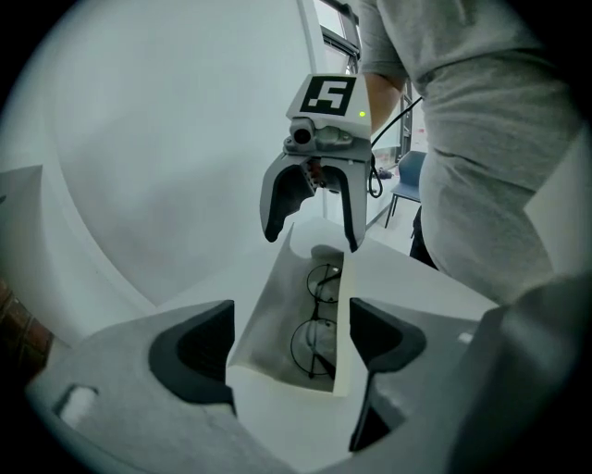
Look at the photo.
Of the two, the blue chair located at (x=407, y=180) and the point at (x=406, y=131), the one nearest the camera is the blue chair located at (x=407, y=180).
A string stretched from the blue chair located at (x=407, y=180) to the point at (x=178, y=192) would measure 1.88 m.
The photo places the point at (x=413, y=186) at a depth of 1.20 m.
The distance from the camera to the point at (x=178, y=192) is 0.35 m.
Measured in 3D, the distance from the point at (x=256, y=193) to the point at (x=310, y=162) is 0.41 m.
Of the point at (x=256, y=193) and the point at (x=273, y=167), the camera is farther from the point at (x=256, y=193).
